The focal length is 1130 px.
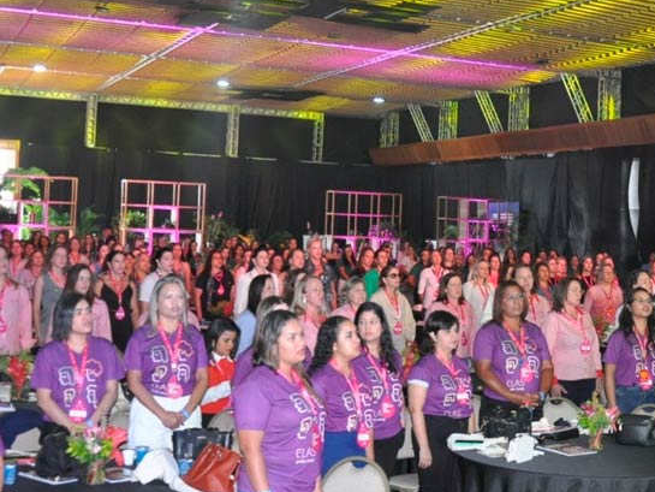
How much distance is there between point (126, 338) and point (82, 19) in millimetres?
5378

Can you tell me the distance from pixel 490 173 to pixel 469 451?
664 inches

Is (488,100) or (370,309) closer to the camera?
(370,309)

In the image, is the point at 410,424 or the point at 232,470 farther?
the point at 410,424

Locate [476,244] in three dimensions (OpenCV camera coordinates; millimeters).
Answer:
(2937, -24, 22245)

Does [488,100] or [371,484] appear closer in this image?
[371,484]

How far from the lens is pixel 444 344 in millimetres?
6290

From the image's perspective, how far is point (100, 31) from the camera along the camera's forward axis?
16.3 metres

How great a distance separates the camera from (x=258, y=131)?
1045 inches

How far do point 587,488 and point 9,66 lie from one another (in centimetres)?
1733

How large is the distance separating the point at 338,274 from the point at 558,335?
8.41 metres

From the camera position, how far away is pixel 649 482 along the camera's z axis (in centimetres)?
527

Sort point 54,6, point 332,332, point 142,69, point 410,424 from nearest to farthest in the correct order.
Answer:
1. point 332,332
2. point 410,424
3. point 54,6
4. point 142,69

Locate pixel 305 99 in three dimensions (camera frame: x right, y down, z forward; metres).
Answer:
(-0.42, -2.99, 23.36)

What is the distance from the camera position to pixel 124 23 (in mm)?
15534

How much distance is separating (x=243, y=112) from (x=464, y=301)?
51.5 ft

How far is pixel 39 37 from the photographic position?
17270 mm

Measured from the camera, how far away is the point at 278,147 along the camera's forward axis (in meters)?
26.6

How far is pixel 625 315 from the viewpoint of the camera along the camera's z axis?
7369 mm

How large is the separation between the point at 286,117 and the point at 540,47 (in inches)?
445

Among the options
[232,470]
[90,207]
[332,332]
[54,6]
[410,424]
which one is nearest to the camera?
[232,470]

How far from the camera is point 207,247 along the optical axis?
2322 centimetres

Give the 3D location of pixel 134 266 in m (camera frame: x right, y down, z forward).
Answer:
(-2.40, 0.26, 14.67)
